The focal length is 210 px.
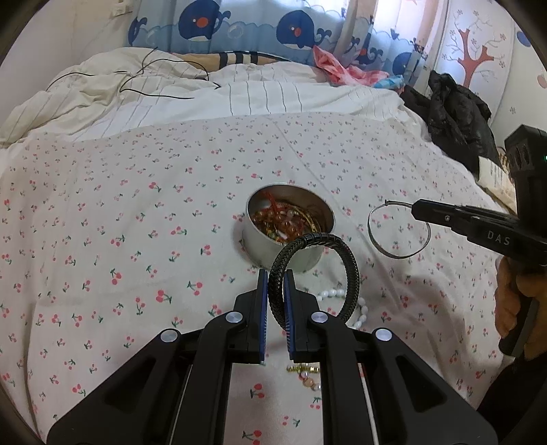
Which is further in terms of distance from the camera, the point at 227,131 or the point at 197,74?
the point at 197,74

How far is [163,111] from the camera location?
438 mm

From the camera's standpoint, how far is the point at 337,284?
21.7 centimetres

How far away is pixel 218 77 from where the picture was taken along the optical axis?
2.175ft

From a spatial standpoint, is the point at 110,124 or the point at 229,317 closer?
the point at 229,317

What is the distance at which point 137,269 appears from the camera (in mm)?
186

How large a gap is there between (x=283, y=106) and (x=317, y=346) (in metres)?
0.63

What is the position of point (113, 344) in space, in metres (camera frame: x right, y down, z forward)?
(-0.153, 0.117, 0.134)

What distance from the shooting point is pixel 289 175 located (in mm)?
334

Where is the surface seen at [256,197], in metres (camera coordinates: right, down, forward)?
(-0.017, -0.029, 0.240)

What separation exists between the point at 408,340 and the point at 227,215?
0.26 m

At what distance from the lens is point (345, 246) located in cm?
14.7

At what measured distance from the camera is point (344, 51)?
2.481 feet

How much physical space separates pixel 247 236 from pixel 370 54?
132.6 centimetres

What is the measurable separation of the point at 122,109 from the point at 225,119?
357 mm

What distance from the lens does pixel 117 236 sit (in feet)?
0.66

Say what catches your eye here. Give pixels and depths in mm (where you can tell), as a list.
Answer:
- round silver tin [309,258]: 213 mm
- striped duvet [171,99]: 486 mm
- white bead string [342,298]
- black braided bracelet [352,274]

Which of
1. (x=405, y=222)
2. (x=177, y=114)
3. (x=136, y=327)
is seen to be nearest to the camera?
(x=136, y=327)
